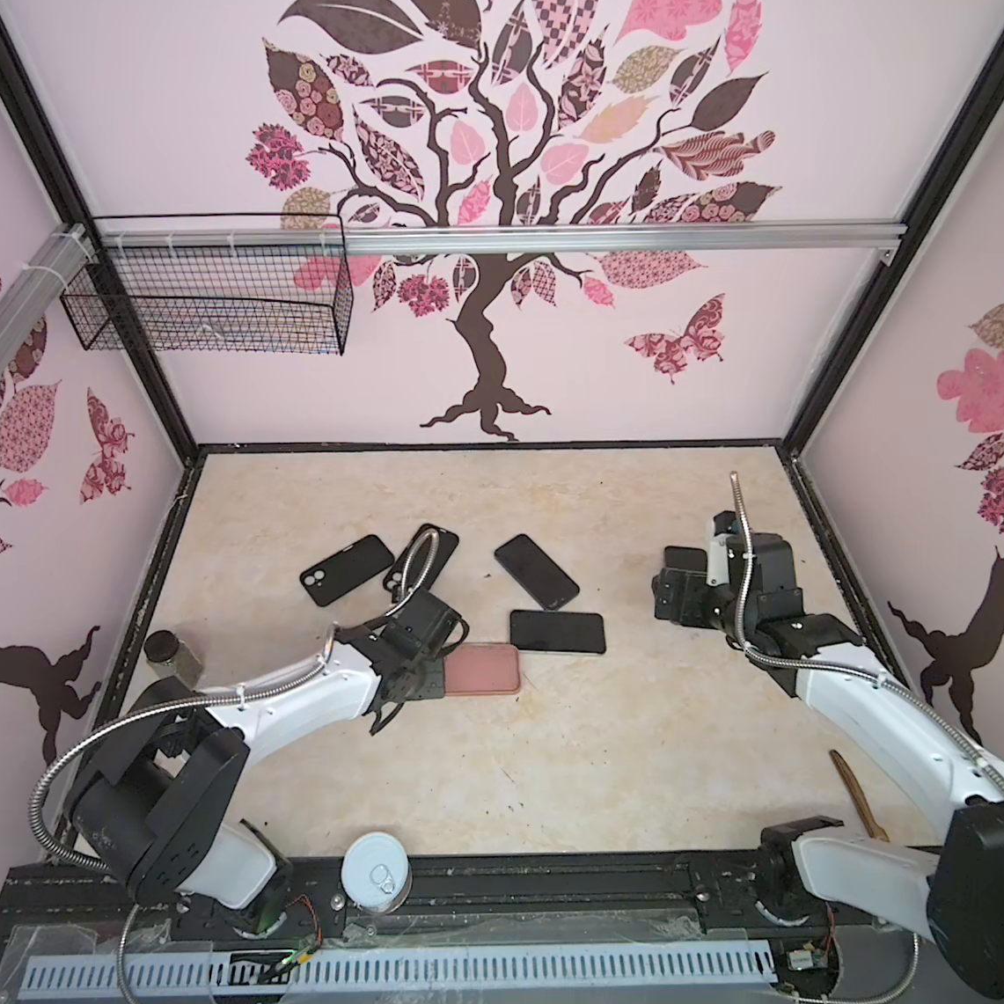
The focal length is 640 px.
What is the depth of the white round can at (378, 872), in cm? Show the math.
Actual span ≈ 8.2 cm
Endpoints: (351, 845), (404, 899)
Span in the image = √((404 − 351)² + (899 − 845)²) = 76 px
Depth = focal length × actual span / span in the image = 640 × 8.2 / 76 = 69.1 cm
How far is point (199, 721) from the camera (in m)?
0.477
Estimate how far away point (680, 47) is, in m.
0.780
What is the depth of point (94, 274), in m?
0.935
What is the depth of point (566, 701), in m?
0.916
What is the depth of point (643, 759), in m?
0.867
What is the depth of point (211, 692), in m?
0.489
